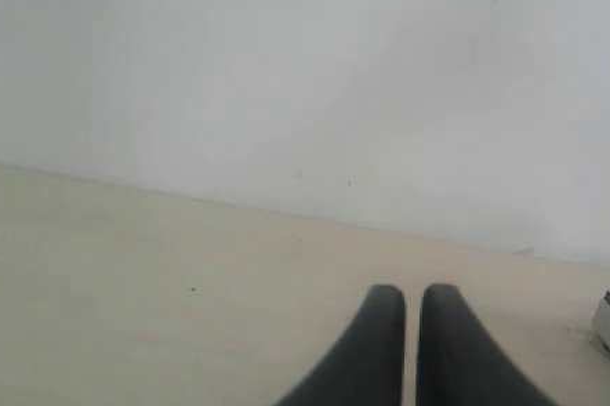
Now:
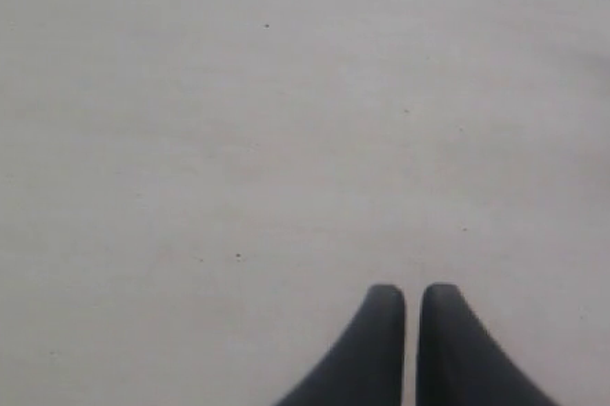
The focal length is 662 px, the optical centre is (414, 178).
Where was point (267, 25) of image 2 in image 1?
[195, 286]
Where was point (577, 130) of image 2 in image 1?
hidden
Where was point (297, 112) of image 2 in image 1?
[215, 379]
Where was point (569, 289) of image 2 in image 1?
out of view
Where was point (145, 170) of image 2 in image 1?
out of view
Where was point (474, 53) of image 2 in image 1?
hidden
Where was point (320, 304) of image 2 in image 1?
out of view
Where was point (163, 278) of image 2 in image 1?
out of view
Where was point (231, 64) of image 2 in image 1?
[154, 328]
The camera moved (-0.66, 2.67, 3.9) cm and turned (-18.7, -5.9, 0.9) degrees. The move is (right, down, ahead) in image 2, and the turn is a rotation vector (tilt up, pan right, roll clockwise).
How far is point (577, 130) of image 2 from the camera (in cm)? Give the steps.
Match in image 1: hidden, so can't triangulate
Depth by eye ≈ 48.8 cm
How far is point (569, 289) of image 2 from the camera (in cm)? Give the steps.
Match in image 1: out of view, so can't triangulate
Depth by eye ≈ 36.3 cm
